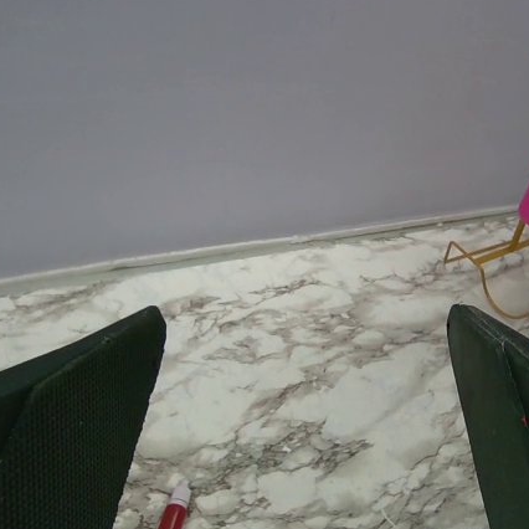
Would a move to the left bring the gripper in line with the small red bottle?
yes

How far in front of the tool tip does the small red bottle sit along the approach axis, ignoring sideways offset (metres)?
approx. 0.019 meters

